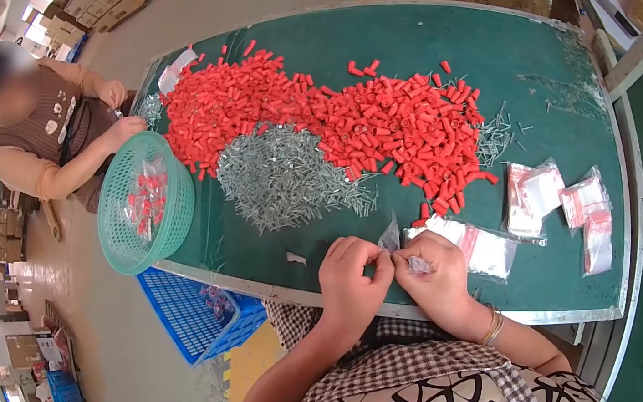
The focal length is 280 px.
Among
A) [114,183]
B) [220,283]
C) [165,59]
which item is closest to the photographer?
[220,283]

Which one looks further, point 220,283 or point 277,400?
point 220,283

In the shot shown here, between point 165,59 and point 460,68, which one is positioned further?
point 165,59

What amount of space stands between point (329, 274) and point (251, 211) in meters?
0.212

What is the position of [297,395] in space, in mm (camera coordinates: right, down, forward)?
(-32, 238, 282)

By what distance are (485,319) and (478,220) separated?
0.137 meters

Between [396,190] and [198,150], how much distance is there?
0.374 meters

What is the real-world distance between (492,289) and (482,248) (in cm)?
6.2

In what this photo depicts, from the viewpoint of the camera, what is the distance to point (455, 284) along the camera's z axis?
26.4 centimetres

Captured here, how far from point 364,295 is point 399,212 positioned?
150 mm

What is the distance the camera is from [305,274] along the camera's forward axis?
0.413 m

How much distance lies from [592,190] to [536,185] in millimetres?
121

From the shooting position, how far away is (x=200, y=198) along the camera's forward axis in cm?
50.2

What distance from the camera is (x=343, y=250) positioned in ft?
0.988

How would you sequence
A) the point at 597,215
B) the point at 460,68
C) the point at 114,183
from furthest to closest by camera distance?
the point at 114,183
the point at 460,68
the point at 597,215

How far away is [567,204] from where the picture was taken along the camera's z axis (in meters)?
0.283

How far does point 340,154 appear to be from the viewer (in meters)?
0.402

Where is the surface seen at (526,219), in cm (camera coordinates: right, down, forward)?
(27.9, 2.2, 30.7)

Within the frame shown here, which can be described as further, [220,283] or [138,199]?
[138,199]

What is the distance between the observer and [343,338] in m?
0.286

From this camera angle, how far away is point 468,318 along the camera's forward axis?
26.9cm

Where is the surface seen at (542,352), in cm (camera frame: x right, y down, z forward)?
(28.7, 19.4, 23.8)

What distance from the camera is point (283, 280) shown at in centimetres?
41.7
